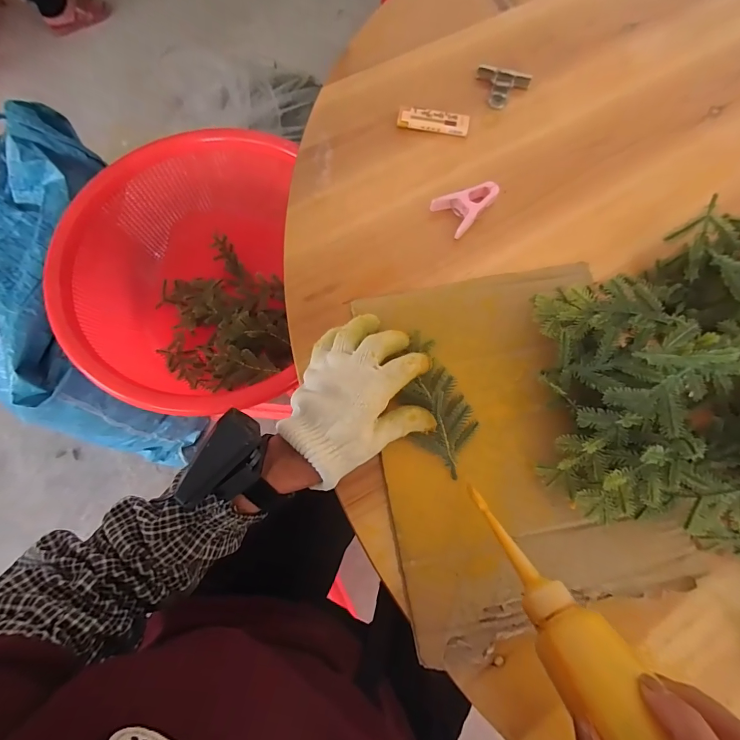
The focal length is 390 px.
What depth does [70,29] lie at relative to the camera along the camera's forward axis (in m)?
1.61

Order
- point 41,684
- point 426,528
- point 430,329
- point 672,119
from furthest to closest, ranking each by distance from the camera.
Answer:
point 672,119, point 430,329, point 426,528, point 41,684

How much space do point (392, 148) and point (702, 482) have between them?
423mm

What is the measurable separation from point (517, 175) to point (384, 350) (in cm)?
27.3

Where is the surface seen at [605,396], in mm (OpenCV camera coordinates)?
(179, 20, 294)

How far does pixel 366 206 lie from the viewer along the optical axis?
1.340ft

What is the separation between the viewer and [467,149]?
0.44 meters

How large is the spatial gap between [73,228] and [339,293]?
451 millimetres

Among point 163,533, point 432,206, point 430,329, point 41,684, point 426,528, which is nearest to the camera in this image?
point 41,684

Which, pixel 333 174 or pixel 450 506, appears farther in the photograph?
pixel 333 174

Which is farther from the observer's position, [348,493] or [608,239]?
[608,239]

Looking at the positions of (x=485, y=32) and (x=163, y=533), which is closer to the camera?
(x=163, y=533)

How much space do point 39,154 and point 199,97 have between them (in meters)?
0.70

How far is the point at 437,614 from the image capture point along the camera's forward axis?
0.970ft

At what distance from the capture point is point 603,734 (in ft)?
0.62

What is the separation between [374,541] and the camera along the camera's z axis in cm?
31.8

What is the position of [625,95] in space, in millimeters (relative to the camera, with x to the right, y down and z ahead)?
(302, -324, 457)

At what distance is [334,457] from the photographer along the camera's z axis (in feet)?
0.94

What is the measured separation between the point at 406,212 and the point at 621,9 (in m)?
0.41

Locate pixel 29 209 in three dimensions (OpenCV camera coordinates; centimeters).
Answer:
(-57.4, -27.1, 65.3)

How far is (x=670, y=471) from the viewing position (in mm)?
291

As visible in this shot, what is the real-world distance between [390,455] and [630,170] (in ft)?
1.35

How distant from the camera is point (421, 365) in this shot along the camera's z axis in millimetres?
320
